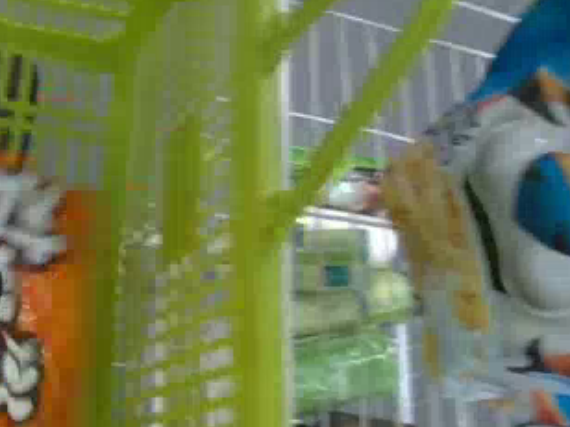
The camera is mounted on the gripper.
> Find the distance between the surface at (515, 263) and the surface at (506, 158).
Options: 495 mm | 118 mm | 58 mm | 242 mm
58 mm
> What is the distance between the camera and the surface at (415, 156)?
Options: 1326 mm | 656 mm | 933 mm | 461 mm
461 mm
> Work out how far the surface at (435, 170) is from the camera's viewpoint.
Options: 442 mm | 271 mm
442 mm
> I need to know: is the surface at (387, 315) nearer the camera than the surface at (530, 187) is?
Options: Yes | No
No
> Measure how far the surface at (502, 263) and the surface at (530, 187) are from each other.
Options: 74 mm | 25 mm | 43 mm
43 mm
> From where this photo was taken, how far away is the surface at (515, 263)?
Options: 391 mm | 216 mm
391 mm
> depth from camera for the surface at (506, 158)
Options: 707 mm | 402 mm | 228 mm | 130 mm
402 mm
